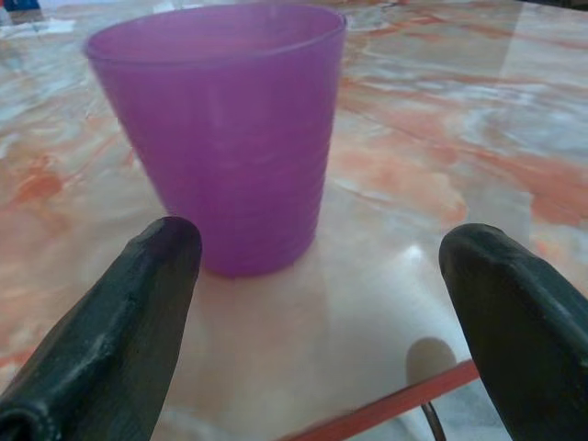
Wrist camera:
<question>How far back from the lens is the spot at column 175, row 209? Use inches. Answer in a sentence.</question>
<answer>Relative to the camera, the spot at column 175, row 209 sits at a depth of 4.9in.</answer>
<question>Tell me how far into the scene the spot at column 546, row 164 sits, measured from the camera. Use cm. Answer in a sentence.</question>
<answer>Along the camera's viewing axis, the spot at column 546, row 164 is 19.8cm out.</answer>
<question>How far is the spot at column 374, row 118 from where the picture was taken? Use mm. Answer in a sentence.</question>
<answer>The camera sees the spot at column 374, row 118 at a depth of 250mm.</answer>
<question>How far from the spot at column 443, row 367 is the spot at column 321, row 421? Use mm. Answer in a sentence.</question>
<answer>The distance separating the spot at column 321, row 421 and the spot at column 443, row 367 is roughly 39mm.</answer>
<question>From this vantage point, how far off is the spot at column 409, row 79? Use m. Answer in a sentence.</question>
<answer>The spot at column 409, row 79 appears at a camera distance of 0.309m.</answer>
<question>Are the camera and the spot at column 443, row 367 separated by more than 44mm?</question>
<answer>Yes</answer>
